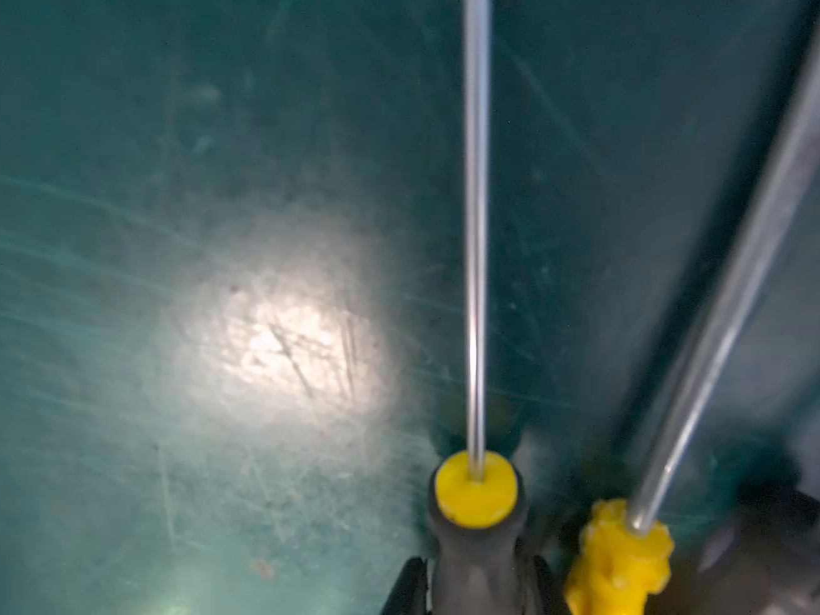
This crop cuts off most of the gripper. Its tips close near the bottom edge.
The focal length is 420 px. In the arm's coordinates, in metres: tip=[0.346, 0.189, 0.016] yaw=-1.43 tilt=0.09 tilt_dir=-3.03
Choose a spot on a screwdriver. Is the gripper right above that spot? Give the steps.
Screwdriver: at (477, 492)
Going straight down, the gripper lands at: (480, 603)
Offset right in the picture ≈ -0.003 m
Offset up in the picture ≈ 0.039 m
Picture right, in the arm's axes = (cos(yaw), sin(yaw)) = (cos(-1.43), sin(-1.43)) = (0.140, -0.990)
Picture up, in the arm's axes = (-sin(yaw), cos(yaw)) = (0.990, 0.140)
Move = offset right * picture right + offset up * picture up = -0.003 * (0.140, -0.990) + 0.039 * (0.990, 0.140) = (0.038, 0.008) m
Goal = tip + move = (0.346, 0.189) + (0.038, 0.008) = (0.384, 0.197) m
Distance to move = sqrt(0.038^2 + 0.008^2) = 0.039 m
Lined up (within 0.02 m)? 0.039 >= 0.02, so no
